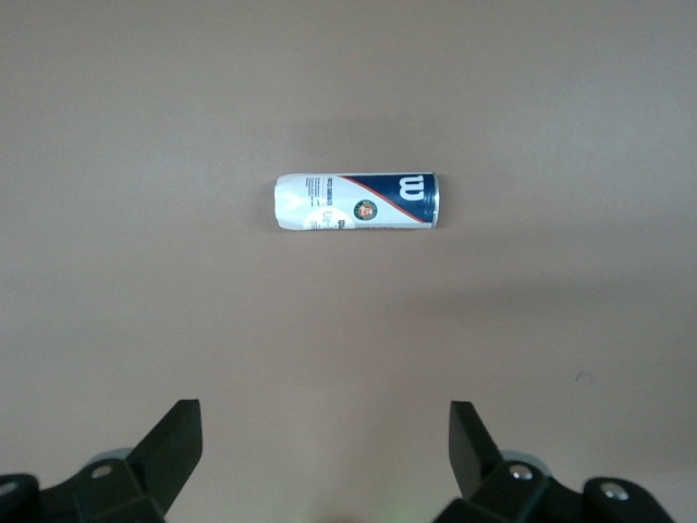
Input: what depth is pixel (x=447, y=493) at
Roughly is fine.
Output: 27 inches
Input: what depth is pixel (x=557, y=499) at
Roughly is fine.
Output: 4 inches
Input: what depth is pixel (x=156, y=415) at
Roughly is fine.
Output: 26 inches
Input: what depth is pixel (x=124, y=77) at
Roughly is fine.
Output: 23 inches
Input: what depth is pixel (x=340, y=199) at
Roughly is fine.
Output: 21 inches
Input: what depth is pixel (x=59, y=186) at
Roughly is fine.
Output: 24 inches
